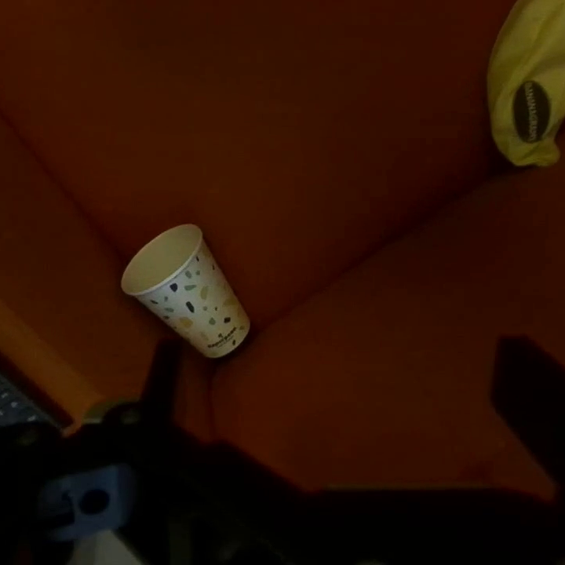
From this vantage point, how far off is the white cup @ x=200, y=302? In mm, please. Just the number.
515

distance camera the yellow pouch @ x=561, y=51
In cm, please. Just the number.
47.7

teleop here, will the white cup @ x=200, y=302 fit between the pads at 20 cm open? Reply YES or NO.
YES

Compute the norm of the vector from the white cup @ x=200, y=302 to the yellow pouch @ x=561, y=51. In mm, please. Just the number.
369

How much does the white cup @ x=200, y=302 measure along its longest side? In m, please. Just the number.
0.130

